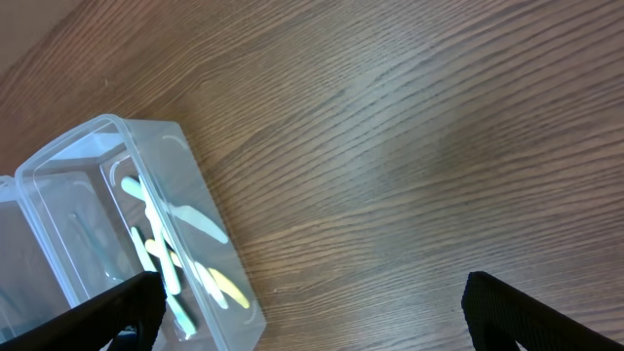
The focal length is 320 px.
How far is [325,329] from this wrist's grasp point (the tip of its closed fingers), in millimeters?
336

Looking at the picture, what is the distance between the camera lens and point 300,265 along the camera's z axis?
38.5cm

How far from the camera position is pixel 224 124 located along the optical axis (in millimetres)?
381

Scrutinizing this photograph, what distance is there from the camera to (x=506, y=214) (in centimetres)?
30.3

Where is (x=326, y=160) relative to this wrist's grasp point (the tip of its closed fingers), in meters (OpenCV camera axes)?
(0.019, -0.050, 0.255)

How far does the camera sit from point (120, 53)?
0.410 meters

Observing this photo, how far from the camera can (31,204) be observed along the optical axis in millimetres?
370

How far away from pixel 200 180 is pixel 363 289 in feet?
0.784

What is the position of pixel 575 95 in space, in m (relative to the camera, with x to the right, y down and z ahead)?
(0.229, -0.068, 0.269)

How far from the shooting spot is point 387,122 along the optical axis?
0.321m

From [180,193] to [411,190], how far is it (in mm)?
249

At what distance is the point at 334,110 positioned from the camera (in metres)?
0.336

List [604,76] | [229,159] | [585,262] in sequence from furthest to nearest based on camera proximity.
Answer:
[229,159] → [585,262] → [604,76]

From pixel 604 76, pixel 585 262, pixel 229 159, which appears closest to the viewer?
pixel 604 76

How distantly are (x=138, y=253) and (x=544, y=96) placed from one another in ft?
1.707

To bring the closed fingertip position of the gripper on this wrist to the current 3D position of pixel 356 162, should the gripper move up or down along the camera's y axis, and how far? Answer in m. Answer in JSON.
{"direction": "up", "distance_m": 0.048}

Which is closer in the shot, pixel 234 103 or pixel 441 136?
pixel 441 136

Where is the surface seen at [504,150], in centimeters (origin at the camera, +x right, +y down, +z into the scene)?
(18.2, -2.2, 29.3)

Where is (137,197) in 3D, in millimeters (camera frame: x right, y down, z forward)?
(-235, 32, 433)

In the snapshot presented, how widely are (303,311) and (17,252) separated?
545 mm

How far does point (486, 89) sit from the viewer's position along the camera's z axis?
288mm

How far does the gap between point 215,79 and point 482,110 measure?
28.8cm

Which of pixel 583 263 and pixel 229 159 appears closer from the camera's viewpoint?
pixel 583 263

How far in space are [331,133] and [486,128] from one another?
14.9cm

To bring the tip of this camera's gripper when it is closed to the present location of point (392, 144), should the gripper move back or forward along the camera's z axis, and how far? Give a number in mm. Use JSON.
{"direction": "forward", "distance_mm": 229}

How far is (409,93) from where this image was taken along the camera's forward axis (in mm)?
310
